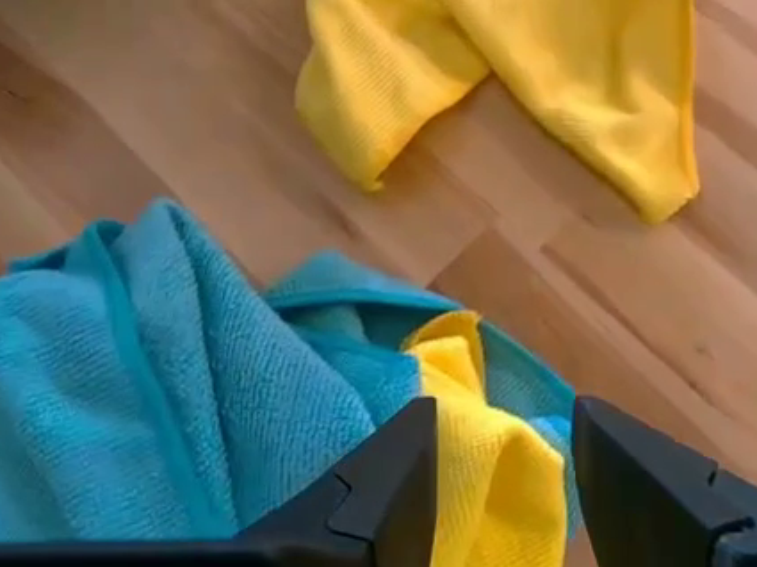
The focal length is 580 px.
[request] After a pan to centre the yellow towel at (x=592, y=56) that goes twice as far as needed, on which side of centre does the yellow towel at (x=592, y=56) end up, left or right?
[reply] left
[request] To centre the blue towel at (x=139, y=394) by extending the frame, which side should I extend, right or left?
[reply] left
